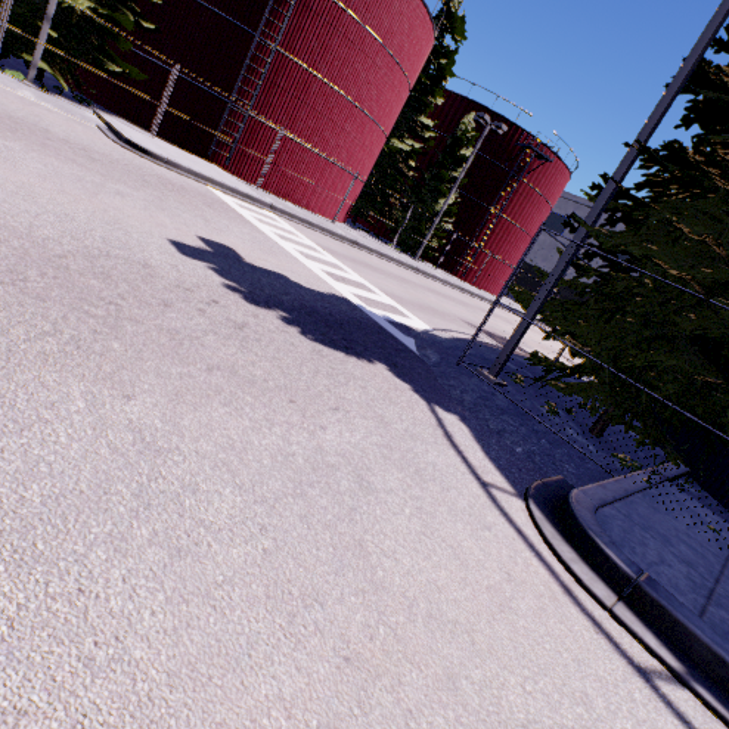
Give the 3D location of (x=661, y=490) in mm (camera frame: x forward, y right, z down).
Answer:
(8029, 4969, 2084)

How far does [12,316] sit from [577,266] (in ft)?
35.9

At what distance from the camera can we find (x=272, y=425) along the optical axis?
428cm

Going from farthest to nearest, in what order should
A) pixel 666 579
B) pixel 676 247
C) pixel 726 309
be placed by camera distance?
pixel 676 247, pixel 726 309, pixel 666 579

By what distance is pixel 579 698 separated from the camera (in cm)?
320

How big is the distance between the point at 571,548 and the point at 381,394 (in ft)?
9.09

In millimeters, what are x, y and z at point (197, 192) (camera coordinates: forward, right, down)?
(13681, -4949, -5110)

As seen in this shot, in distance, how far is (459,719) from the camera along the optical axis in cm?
262

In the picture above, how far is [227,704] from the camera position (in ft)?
6.94

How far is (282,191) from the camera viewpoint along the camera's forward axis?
24.4 meters

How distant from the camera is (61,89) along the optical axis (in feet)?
64.6

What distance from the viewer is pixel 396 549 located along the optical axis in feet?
11.8

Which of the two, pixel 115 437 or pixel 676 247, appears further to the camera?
pixel 676 247

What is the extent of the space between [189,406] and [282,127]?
21.0 m

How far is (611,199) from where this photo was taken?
30.2 ft

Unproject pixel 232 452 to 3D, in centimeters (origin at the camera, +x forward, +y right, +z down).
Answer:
(366, -101, 66)

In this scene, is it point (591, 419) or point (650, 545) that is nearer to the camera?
point (650, 545)

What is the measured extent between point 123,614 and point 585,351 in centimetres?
783

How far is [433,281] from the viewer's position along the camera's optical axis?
26.2m

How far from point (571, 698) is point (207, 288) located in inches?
234

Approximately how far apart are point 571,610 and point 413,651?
1906 mm

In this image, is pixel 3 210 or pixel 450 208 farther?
pixel 450 208

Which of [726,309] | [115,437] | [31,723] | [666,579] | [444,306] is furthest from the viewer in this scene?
[444,306]
